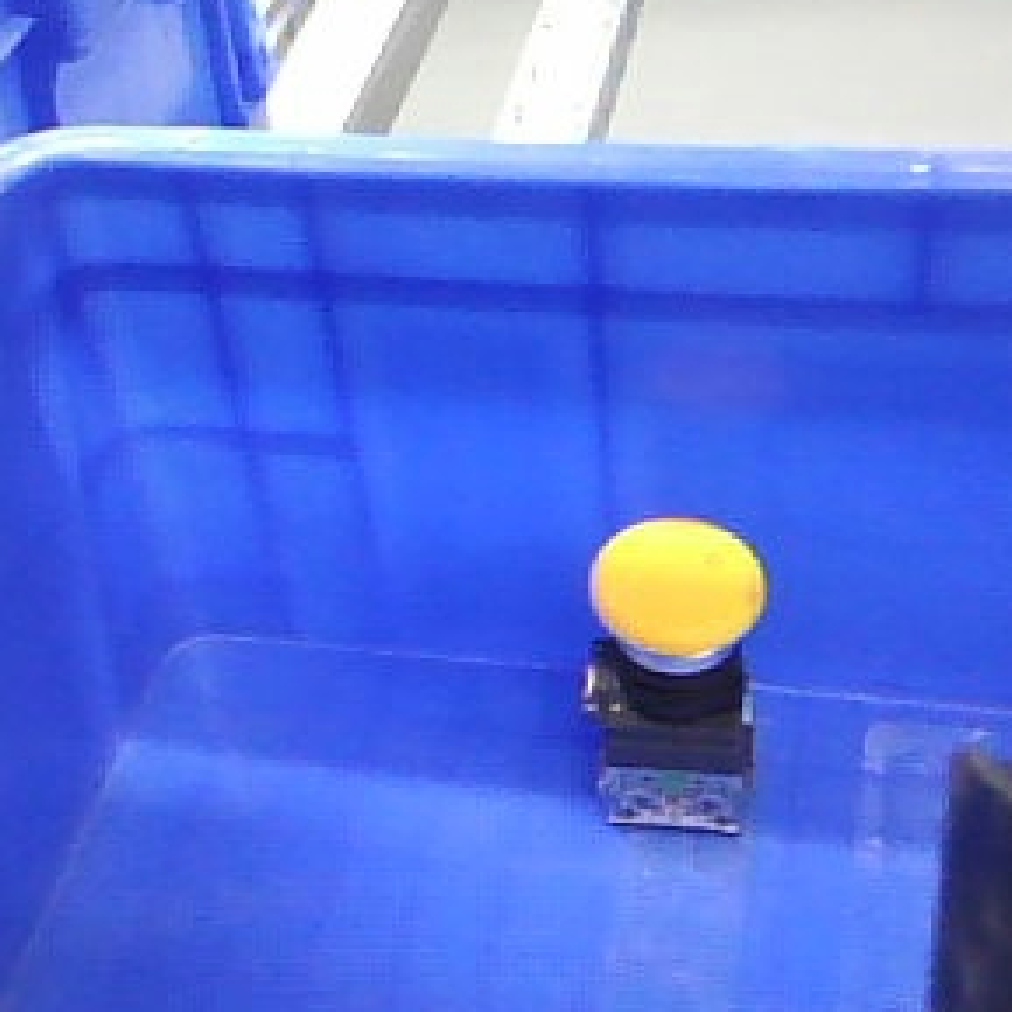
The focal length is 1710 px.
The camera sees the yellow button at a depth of 0.36 meters.
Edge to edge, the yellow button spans 0.04 meters.
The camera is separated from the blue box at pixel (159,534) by 0.44 meters.
